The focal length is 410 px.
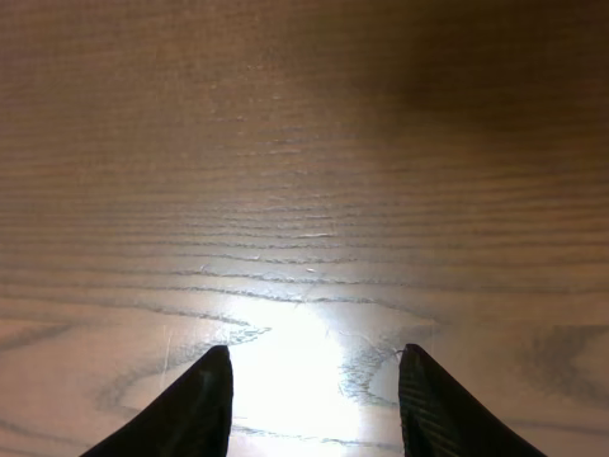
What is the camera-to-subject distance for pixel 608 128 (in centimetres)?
17.5

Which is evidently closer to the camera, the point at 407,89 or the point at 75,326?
the point at 407,89

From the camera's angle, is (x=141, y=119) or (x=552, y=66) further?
(x=141, y=119)

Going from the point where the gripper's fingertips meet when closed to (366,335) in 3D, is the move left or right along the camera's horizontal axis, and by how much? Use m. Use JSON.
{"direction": "right", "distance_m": 0.029}

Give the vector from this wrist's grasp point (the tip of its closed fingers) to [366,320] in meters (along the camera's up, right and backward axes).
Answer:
(-0.011, 0.029, -0.110)

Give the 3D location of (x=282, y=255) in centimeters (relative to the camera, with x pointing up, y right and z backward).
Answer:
(-1.3, -1.1, -20.4)

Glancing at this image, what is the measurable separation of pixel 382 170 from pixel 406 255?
4.2 centimetres

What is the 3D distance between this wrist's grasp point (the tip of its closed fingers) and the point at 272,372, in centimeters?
13.0

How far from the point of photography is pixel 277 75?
189mm

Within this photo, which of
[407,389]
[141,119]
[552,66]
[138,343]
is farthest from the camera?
[138,343]

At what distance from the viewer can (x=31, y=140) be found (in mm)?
210

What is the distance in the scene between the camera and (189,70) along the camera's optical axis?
0.635ft

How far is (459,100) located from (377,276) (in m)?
0.09

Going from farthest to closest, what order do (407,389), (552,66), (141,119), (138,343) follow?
(138,343)
(141,119)
(552,66)
(407,389)

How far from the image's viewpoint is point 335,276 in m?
0.20

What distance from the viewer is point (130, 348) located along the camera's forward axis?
225 mm

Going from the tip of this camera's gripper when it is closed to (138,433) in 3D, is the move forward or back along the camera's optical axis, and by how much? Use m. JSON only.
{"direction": "back", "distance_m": 0.036}

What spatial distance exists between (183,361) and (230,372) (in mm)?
143

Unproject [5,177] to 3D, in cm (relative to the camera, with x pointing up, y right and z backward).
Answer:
(2.7, -15.5, -21.6)

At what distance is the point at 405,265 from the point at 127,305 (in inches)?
5.75

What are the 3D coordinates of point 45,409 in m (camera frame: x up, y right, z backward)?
(-0.104, -0.149, -0.240)

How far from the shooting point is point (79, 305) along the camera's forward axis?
0.22 metres

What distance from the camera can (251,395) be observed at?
8.68 inches

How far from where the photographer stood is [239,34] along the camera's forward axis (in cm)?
18.8

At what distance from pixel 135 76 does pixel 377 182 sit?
12.6cm

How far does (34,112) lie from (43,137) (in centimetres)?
1.3
